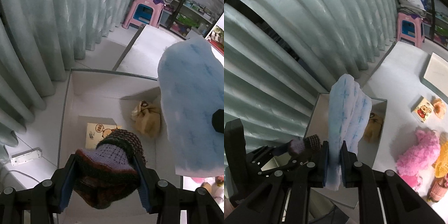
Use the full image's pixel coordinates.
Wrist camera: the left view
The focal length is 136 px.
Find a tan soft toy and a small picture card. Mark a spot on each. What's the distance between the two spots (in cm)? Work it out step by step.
Tan soft toy: at (147, 117), depth ≈ 27.0 cm
Small picture card: at (98, 131), depth ≈ 27.1 cm
Gap across the image ≈ 10.3 cm
Depth gap = 27.1 − 27.0 = 0.1 cm
Distance = √(gap across the image² + depth gap²) = √(10.3² + 0.1²) = 10.3 cm
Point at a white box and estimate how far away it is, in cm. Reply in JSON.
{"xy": [69, 95], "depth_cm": 22.6}
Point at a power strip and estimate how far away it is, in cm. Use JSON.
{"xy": [26, 158], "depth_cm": 72.7}
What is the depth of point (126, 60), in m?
0.38
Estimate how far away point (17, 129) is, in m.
0.71
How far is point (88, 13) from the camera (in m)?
0.70
